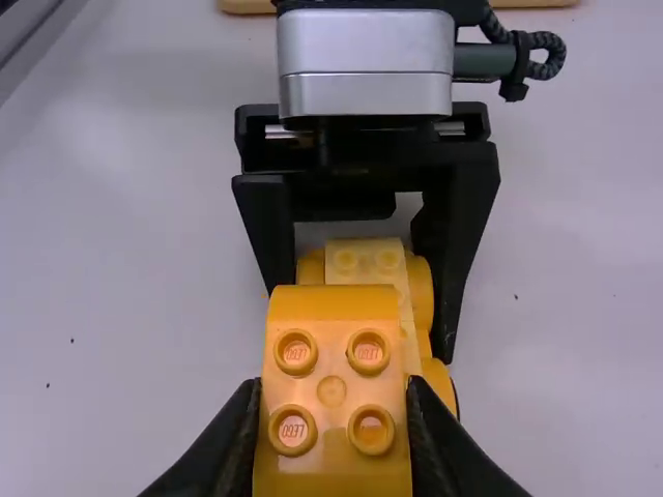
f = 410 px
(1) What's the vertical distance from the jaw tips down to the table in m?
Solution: Around 0.070 meters.
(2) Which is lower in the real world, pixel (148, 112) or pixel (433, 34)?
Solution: Pixel (148, 112).
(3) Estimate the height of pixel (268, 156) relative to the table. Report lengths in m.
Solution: Around 0.065 meters.
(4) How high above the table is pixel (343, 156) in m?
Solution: Around 0.075 meters.
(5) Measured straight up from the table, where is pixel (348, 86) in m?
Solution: Around 0.113 meters.
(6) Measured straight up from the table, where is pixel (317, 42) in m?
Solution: Around 0.121 meters.
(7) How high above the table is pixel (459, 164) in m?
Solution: Around 0.073 meters.
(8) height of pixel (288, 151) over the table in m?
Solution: Around 0.066 meters.
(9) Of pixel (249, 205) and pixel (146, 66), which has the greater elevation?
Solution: Pixel (249, 205).
